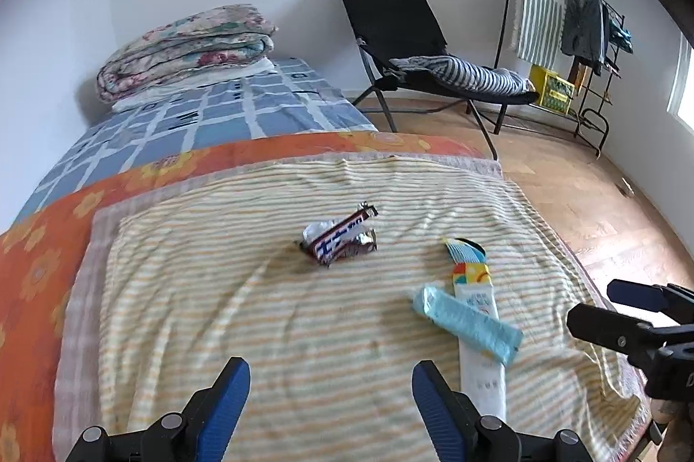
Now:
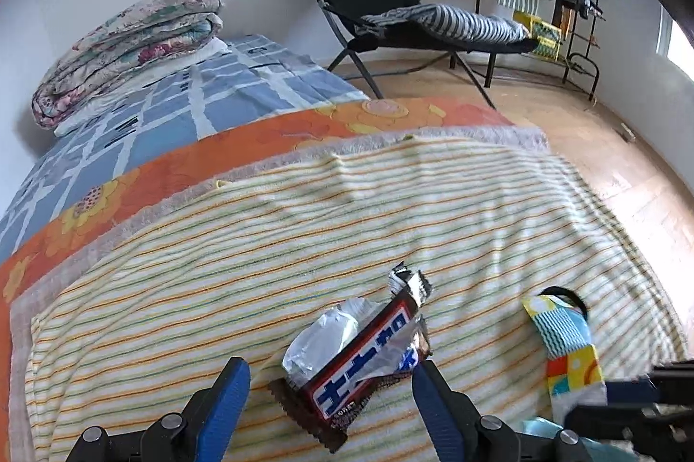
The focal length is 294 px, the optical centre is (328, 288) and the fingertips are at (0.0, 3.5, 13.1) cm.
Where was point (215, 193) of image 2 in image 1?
[272, 168]
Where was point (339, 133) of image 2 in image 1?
[349, 149]
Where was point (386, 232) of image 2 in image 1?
[364, 200]
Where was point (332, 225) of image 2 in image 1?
[336, 193]
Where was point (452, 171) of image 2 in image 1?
[415, 178]
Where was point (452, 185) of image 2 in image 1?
[412, 185]
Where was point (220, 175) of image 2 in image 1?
[273, 160]
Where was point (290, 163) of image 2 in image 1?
[317, 160]
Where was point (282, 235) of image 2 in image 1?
[307, 193]
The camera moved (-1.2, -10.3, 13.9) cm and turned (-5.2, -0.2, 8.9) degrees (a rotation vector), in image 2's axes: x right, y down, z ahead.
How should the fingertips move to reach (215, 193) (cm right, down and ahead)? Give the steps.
Same point in image 1: (272, 168)
Lens distortion: too large to triangulate
Estimated depth ≈ 20.1 cm
Right of the camera ≈ -8.5 cm
Down from the camera ≈ -7.1 cm
From the fingertips = (right, down, depth) − fingertips = (-8.5, -7.1, 20.1) − (0.0, 3.5, 13.1) = (-8.5, -10.6, 7.0) cm
Between the fingers? no
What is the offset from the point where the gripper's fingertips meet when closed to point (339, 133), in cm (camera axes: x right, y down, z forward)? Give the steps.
Same point in image 1: (349, 149)
Lens distortion: too large to triangulate
Estimated depth ≈ 28.5 cm
Right of the camera ≈ 1.1 cm
Down from the camera ≈ -16.7 cm
From the fingertips = (right, down, depth) − fingertips = (1.1, -16.7, 28.5) − (0.0, 3.5, 13.1) = (1.1, -20.2, 15.4) cm
Between the fingers? no
